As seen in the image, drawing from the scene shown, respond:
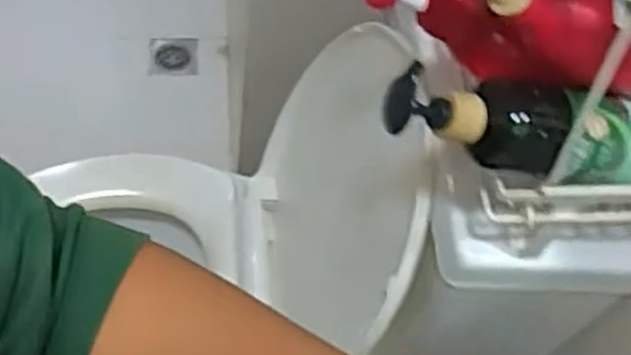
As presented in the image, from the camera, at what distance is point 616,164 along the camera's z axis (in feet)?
1.864

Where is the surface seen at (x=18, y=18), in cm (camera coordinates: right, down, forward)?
(-69.8, -37.4, 188.3)

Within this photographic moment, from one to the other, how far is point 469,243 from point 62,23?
4.726 feet

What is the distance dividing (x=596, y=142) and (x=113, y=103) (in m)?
1.434

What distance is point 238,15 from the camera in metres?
1.719

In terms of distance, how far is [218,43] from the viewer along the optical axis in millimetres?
1779

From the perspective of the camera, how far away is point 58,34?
186.2 cm

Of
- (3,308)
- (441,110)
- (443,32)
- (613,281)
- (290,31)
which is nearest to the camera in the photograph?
(3,308)

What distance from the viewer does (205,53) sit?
179.3 centimetres

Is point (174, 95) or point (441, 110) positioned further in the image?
point (174, 95)

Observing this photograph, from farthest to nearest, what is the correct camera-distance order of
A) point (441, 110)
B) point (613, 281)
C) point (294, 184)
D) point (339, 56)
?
point (294, 184), point (339, 56), point (613, 281), point (441, 110)

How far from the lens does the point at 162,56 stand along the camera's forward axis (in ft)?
5.878

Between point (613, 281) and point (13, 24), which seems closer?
point (613, 281)

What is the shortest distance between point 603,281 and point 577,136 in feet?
0.717

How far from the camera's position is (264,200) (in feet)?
3.557

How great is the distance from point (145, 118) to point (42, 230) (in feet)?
5.085

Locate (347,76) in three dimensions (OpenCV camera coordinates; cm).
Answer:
(3.3, -10.8, 90.3)

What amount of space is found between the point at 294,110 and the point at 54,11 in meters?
1.104

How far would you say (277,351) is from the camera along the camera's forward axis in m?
0.307

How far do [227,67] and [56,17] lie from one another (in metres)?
0.441

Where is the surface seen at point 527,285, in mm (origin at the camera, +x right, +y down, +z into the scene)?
(168, 86, 704)

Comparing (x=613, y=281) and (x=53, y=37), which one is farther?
(x=53, y=37)

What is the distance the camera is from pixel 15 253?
28.1 centimetres
